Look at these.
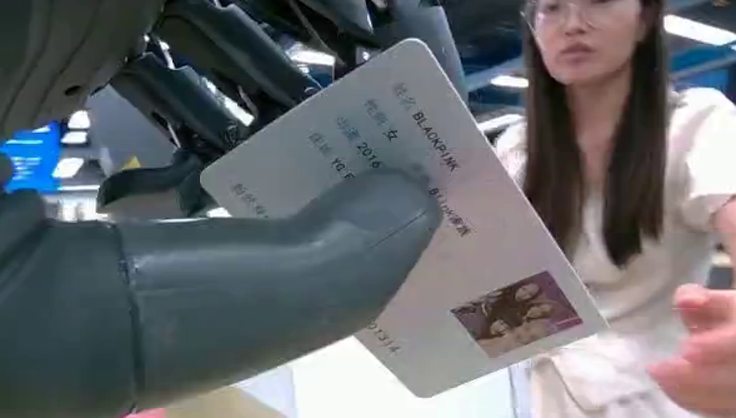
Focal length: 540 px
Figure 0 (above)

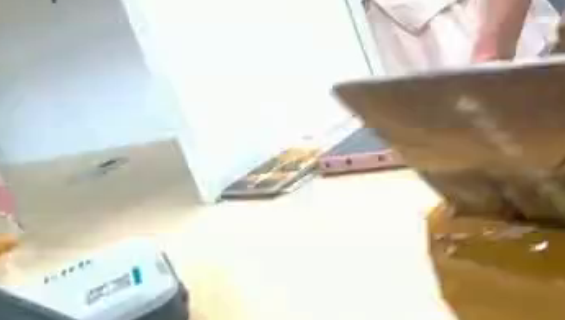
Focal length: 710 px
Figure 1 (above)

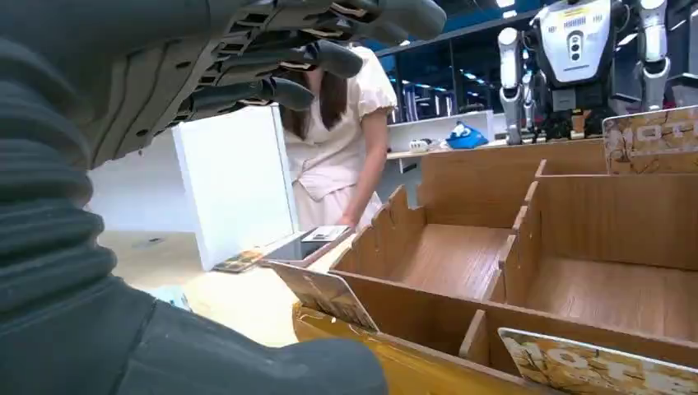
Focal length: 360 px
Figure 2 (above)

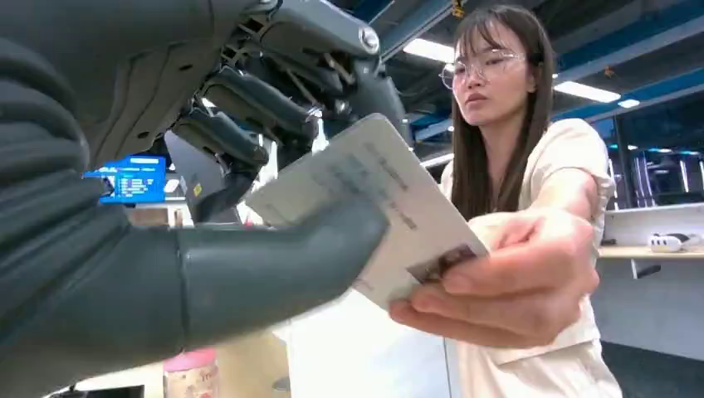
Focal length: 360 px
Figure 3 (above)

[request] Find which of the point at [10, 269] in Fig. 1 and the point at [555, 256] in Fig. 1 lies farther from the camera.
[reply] the point at [10, 269] in Fig. 1
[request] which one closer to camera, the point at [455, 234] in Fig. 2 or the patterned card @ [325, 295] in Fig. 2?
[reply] the patterned card @ [325, 295] in Fig. 2
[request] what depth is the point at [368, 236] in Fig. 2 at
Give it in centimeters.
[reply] 24.6 cm
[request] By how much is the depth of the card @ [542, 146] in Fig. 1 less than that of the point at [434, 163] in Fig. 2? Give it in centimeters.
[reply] 19.9 cm
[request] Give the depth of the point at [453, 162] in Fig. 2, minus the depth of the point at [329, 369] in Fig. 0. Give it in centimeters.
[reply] -5.8 cm
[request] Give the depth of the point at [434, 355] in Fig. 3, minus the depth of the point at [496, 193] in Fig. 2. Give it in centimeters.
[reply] 13.4 cm
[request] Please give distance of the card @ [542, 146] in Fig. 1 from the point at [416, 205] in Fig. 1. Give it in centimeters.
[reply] 24.6 cm
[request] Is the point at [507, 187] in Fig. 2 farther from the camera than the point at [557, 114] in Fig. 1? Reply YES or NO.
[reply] YES
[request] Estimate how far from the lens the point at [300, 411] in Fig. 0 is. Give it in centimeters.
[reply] 33.2 cm
